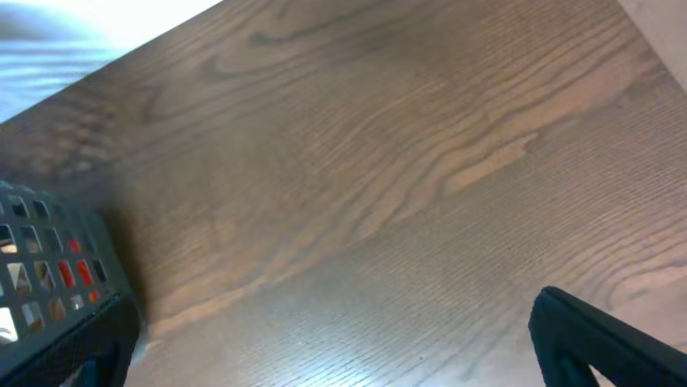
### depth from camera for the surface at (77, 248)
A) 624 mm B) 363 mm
B

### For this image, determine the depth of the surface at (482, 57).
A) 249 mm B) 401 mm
B

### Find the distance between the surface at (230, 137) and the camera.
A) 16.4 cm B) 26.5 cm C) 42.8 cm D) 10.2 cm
C

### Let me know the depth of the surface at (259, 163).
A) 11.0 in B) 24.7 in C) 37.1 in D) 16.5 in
D

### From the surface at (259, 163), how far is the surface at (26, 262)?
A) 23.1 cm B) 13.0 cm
A

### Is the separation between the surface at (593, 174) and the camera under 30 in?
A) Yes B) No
A

